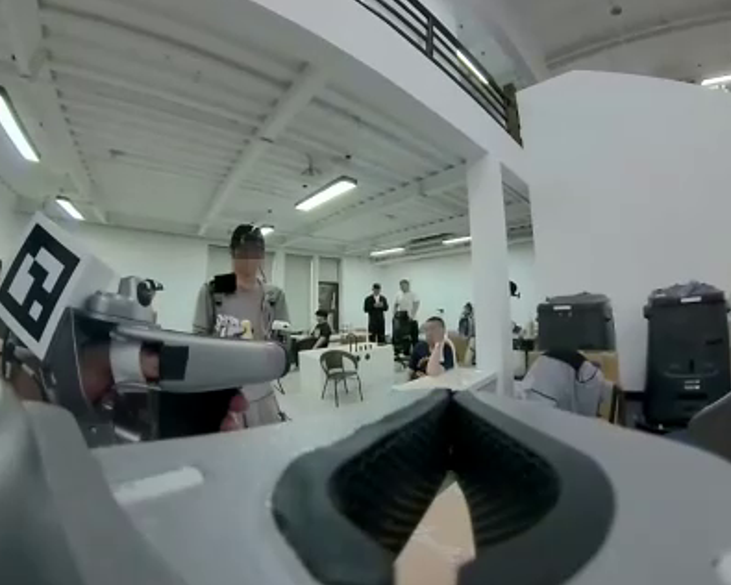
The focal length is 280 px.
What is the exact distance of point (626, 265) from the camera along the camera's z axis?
168.2 cm

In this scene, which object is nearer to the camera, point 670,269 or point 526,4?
point 670,269

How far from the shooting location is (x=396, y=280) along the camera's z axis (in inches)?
231.02

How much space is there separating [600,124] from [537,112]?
0.782 m

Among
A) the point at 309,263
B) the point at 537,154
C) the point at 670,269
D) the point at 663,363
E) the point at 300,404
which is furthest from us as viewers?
the point at 309,263

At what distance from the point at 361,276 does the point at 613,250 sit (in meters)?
4.745

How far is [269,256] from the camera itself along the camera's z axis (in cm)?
530.4

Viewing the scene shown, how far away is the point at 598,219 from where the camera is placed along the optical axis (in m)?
1.857

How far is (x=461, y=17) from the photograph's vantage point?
10.052 ft

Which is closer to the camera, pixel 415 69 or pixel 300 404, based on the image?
pixel 415 69

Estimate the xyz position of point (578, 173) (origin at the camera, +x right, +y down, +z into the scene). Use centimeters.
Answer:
(203.1, -115.0, 197.7)

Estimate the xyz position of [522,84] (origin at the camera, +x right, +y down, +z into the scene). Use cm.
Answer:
(292.4, -419.0, 391.8)

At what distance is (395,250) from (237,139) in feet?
11.945

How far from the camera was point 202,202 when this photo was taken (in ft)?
12.484

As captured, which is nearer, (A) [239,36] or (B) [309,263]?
(A) [239,36]

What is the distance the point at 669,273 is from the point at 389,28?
287.2 centimetres

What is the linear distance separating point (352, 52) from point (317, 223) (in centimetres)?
370.2

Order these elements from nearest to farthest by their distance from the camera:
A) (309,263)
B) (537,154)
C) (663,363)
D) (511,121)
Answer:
(663,363) → (537,154) → (511,121) → (309,263)

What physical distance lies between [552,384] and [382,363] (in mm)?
3575

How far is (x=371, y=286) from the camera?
6.057 meters

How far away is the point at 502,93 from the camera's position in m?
2.587

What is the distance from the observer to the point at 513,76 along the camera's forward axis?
13.288 ft

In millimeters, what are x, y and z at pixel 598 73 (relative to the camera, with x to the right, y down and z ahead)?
(2350, -2350, 1652)
